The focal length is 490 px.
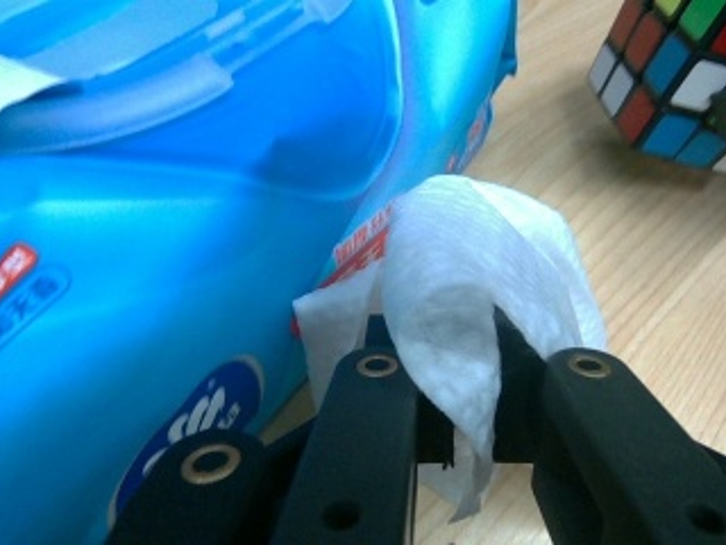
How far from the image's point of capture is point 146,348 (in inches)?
2.98

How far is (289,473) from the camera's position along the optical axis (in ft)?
0.223

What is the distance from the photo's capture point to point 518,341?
0.258 feet

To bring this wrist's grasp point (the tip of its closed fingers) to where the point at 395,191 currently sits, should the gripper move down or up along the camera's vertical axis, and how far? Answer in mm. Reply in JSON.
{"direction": "up", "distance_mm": 28}

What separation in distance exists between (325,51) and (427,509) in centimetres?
10.2

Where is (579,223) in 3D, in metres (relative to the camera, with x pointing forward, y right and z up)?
(0.184, 0.084, 0.019)

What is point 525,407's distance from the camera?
0.256 feet

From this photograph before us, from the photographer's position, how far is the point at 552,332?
0.267 feet

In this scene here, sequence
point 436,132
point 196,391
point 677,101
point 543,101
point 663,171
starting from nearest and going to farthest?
point 196,391, point 436,132, point 677,101, point 663,171, point 543,101

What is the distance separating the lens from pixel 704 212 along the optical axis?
19.3 centimetres

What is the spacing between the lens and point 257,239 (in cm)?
9.1

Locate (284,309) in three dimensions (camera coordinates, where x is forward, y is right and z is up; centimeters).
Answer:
(10.8, -1.6, -0.8)

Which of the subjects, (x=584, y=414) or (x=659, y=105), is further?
(x=659, y=105)

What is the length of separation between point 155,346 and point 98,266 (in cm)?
1.4

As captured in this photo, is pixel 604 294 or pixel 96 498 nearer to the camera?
pixel 96 498

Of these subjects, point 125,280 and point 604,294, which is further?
point 604,294

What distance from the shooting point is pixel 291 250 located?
0.102 m

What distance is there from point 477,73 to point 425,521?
118 mm

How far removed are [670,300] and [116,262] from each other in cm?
17.1

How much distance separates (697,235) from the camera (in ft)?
0.607

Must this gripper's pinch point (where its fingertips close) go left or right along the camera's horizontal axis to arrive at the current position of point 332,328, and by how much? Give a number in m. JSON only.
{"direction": "left", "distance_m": 0.026}

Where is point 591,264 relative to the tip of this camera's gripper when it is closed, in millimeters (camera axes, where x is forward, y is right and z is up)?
(60, 63, 11)

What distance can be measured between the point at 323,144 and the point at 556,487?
0.245ft

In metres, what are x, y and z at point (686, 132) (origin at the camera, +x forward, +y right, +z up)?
(0.160, 0.112, 0.048)

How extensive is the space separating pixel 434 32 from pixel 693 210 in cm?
14.1

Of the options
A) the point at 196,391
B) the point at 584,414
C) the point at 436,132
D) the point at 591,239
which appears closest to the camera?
the point at 584,414

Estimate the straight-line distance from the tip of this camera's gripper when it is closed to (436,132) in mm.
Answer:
47
